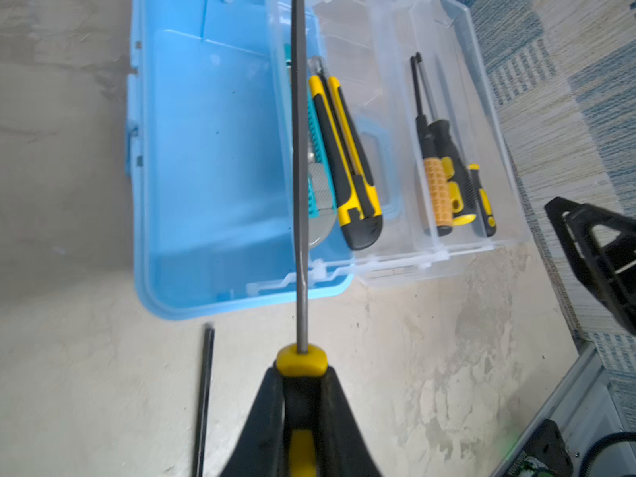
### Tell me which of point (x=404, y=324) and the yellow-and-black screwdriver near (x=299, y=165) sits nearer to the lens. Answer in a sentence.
Between point (x=404, y=324) and the yellow-and-black screwdriver near (x=299, y=165), the one that comes first in depth is the yellow-and-black screwdriver near (x=299, y=165).

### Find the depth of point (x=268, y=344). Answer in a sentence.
Relative to the camera, point (x=268, y=344) sits at a depth of 9.8 inches.

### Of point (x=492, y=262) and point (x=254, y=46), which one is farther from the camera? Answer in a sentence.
When point (x=254, y=46) and point (x=492, y=262) are compared by camera distance, the farther is point (x=492, y=262).

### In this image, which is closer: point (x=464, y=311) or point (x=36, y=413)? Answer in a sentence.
Of point (x=464, y=311) and point (x=36, y=413), the shallower in depth is point (x=36, y=413).

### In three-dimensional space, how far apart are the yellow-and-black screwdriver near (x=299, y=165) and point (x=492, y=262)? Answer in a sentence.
From the yellow-and-black screwdriver near (x=299, y=165) to point (x=492, y=262) it is 18.1 inches.

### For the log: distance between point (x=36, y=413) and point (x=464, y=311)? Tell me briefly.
Straight-line distance, point (x=36, y=413) to point (x=464, y=311): 17.5 inches.

